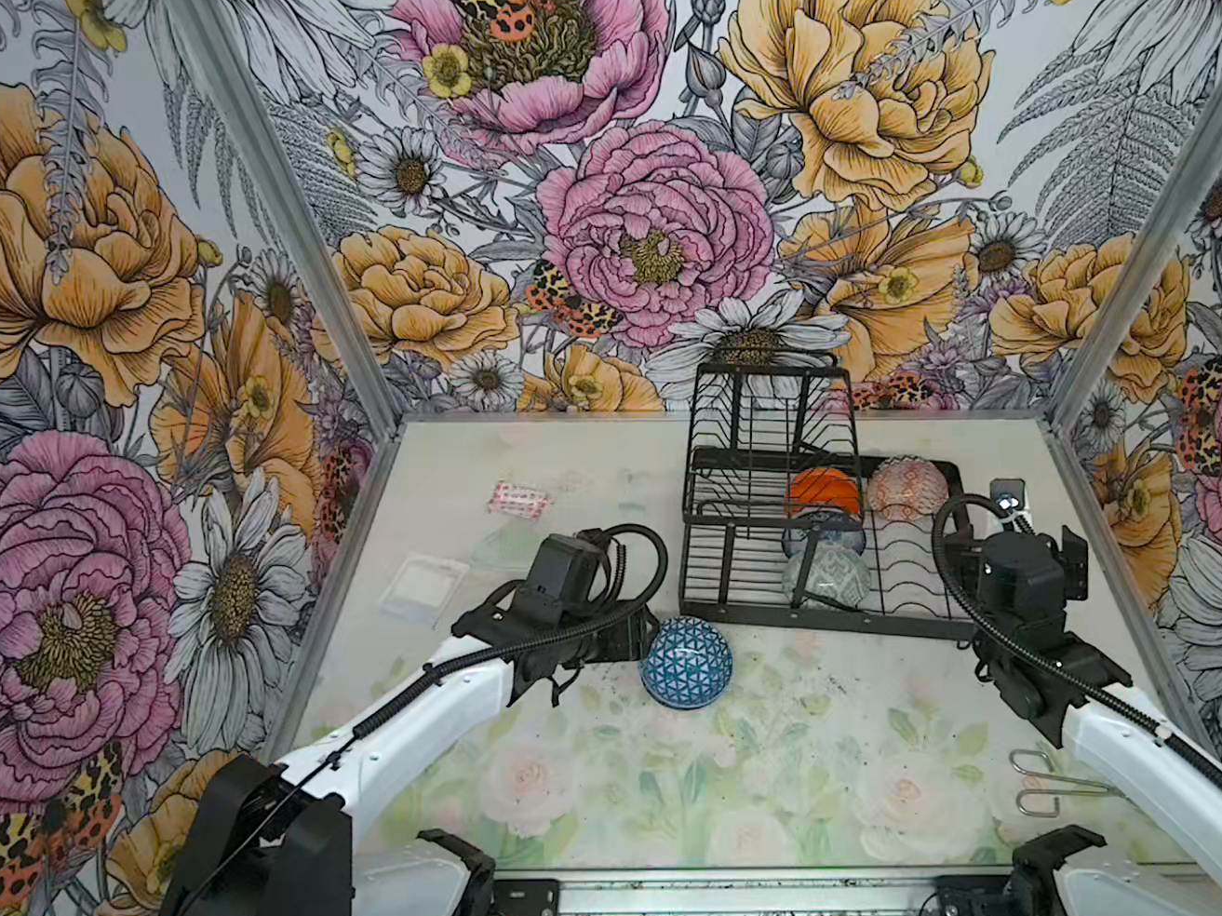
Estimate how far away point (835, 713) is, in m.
0.91
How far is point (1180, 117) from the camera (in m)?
0.90
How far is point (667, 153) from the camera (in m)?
0.93
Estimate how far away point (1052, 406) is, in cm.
127.0
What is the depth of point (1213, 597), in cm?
92.4
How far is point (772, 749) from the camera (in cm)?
87.2
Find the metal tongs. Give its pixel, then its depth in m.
(1013, 753), 0.868 m
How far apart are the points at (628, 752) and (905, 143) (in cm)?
85.2
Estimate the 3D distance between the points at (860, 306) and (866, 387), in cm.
17.8
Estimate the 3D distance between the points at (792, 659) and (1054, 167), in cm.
74.8
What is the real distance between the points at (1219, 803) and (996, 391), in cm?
88.5
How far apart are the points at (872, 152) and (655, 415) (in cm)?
55.4
